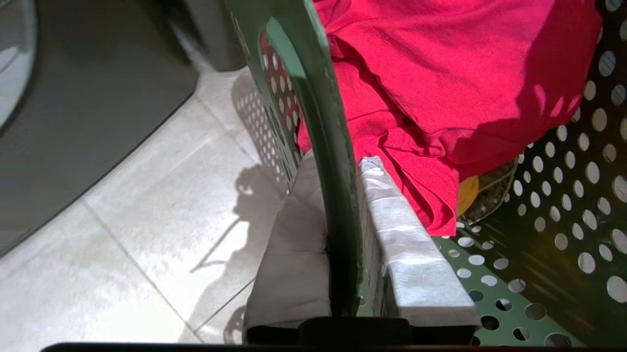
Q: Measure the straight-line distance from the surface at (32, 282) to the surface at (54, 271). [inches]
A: Around 2.1 in, point to point.
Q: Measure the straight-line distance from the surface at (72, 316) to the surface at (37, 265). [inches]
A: Around 5.3 in, point to point.
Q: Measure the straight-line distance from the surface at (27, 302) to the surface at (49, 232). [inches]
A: Around 5.5 in, point to point.
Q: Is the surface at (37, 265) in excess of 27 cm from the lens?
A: yes
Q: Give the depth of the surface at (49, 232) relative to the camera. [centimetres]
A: I'd say 65.3 cm.
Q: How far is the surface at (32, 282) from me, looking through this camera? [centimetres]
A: Somewhere near 63.5 cm.
